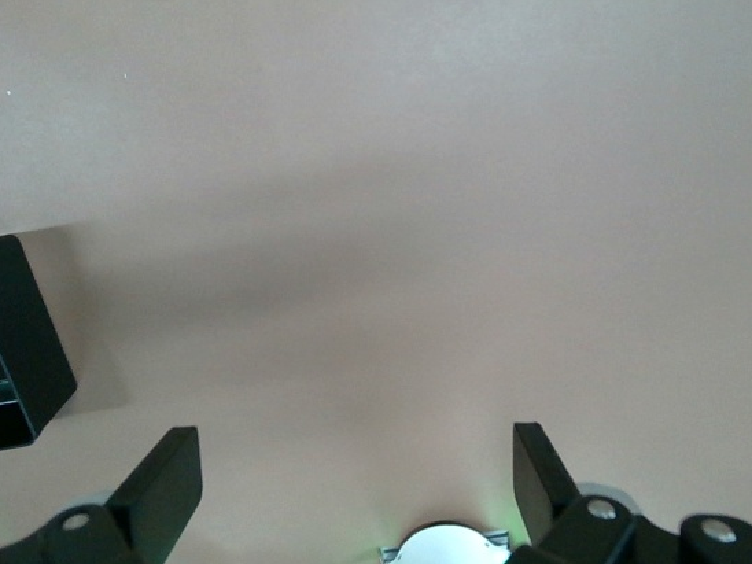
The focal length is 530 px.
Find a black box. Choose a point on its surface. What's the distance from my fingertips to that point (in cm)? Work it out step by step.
Where the fingertips would meet: at (358, 434), depth ≈ 16.4 cm
Black box: at (13, 379), depth ≈ 58.9 cm
Forward = object depth − fingertip depth = 58.9 − 16.4 = 42.5 cm
Right of the fingertips ≈ -41.5 cm
Down from the fingertips ≈ 9.5 cm
Total distance = √(forward² + right² + down²) = √(42.5² + (-41.5)² + 9.5²) = 60.2 cm
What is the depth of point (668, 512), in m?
0.74
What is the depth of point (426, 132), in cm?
61.0
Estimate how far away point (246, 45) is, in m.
0.59
